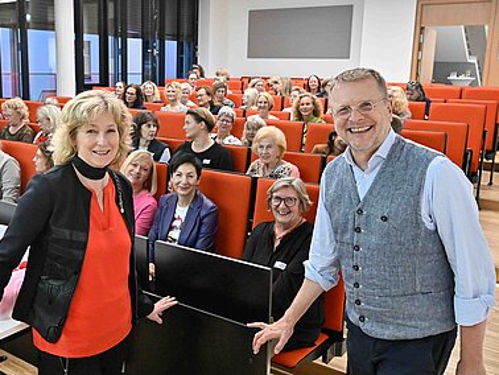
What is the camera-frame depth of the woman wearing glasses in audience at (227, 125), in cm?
491.8
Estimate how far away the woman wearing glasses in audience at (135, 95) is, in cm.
676.2
